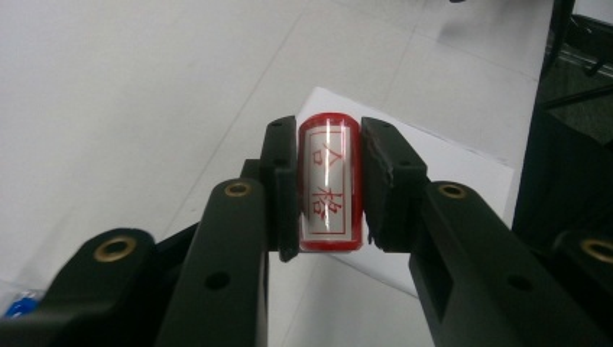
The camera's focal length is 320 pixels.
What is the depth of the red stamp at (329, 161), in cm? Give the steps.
Physical size: about 4.6 cm
Edges: (328, 113), (331, 250)
Size in pixels = sqrt((331 - 328)^2 + (250 - 113)^2) = 137 px
Depth = focal length * physical size / size in pixels = 320 * 4.6 / 137 = 10.7 cm
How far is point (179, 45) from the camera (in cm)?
24.3
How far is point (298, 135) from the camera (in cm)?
11.3
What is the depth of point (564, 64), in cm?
108.6
